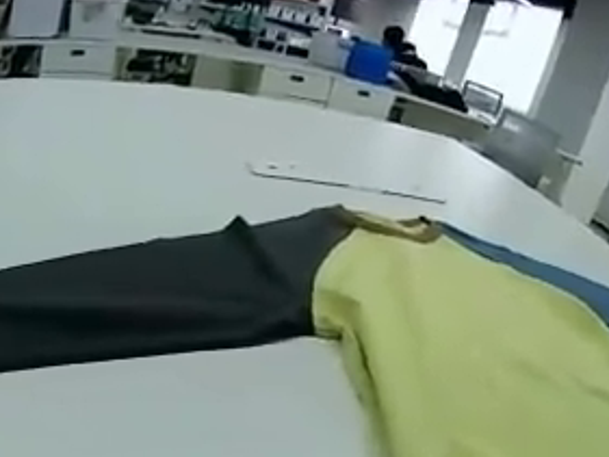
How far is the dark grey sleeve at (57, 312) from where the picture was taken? The dark grey sleeve at (57, 312) sits about 24.5 centimeters away.
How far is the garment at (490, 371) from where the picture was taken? The garment at (490, 371) sits about 29.3 centimeters away.
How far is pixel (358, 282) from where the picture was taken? Pixel (358, 282) sits about 35.3 centimeters away.
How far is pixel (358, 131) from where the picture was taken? Pixel (358, 131) sits about 99.1 centimeters away.
